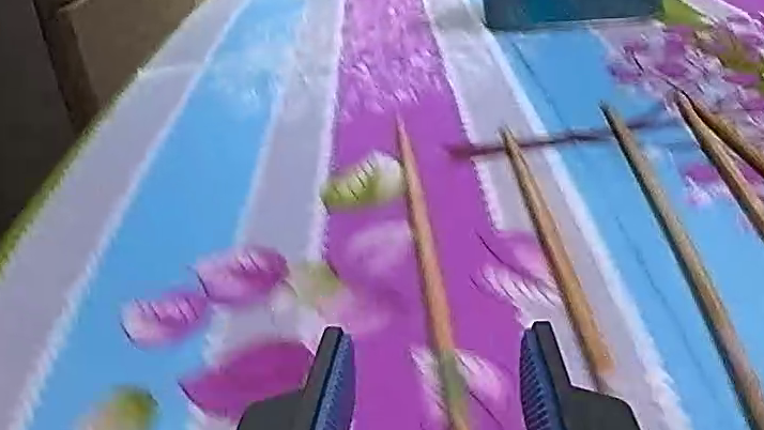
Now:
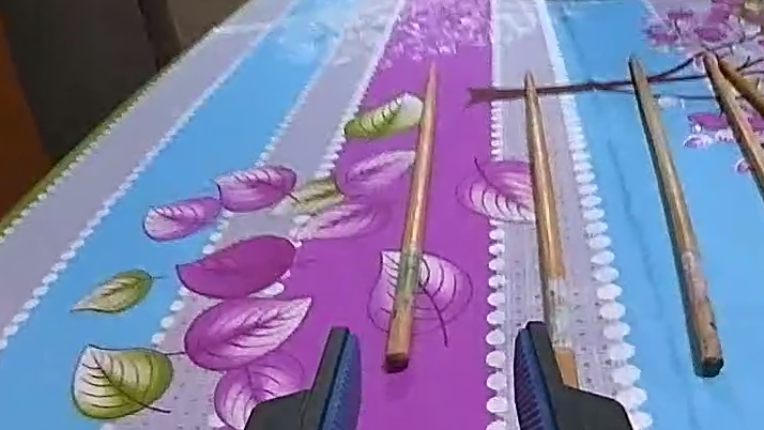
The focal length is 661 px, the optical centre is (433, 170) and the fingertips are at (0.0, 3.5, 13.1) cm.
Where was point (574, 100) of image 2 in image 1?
[559, 155]
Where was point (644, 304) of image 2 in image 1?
[694, 387]
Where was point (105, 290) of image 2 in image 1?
[104, 412]
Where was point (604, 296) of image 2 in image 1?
[654, 383]
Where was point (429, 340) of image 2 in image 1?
out of view
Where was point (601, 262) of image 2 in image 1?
[642, 345]
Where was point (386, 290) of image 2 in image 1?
[430, 397]
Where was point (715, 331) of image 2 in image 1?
out of view
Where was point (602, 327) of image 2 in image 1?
[660, 415]
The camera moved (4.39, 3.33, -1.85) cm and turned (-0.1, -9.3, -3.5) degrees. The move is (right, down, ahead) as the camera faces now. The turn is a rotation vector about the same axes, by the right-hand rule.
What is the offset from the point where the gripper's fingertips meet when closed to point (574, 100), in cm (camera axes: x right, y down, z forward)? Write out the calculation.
In image 1: (559, 155)
Lens distortion: small
Without the rotation = (559, 155) rotated by (0.1, 9.3, 3.5) degrees = (675, 165)
Disparity in x = 675 - 574 = 101 px
Pixels from centre = 675 - 433 = 242 px
Depth = (focal length · move right - pixels from centre · move ahead) / disparity = (661 · 4.39 - 242 · (-1.85)) / 101 = (2901.79 - (-447.7)) / 101 = 3349.49 / 101 = 33.2 cm
Right of the camera = (x - centre x) · depth / focal length = (574 - 433) · 33.2 / 661 = 7.1 cm
Down from the camera = (y - centre y) · depth / focal length = (100 - 170) · 33.2 / 661 = -3.5 cm
Offset = (right, down, depth) - fingertips = (7.1, -3.5, 33.2) - (0.0, 3.5, 13.1) = (7.1, -7.0, 20.1) cm
Between the fingers? no
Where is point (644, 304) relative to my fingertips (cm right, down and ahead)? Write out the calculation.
In image 1: (694, 387)
Lens distortion: too large to triangulate
Estimated depth ≈ 19.6 cm
Right of the camera ≈ 6.6 cm
Down from the camera ≈ 4.2 cm
Offset = (right, down, depth) - fingertips = (6.6, 4.2, 19.6) - (0.0, 3.5, 13.1) = (6.6, 0.7, 6.5) cm
Between the fingers? no
